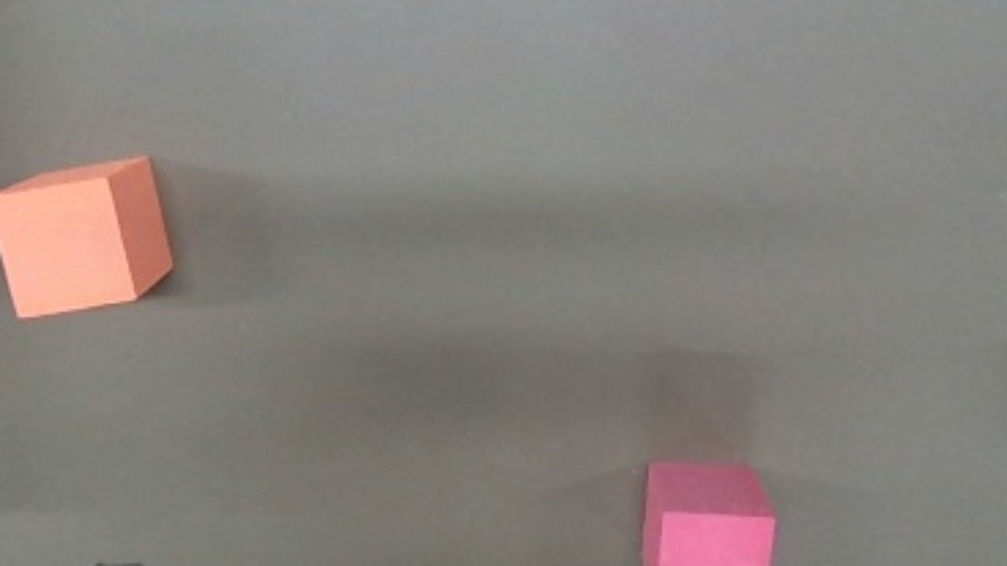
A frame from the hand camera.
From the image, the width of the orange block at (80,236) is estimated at 78mm.
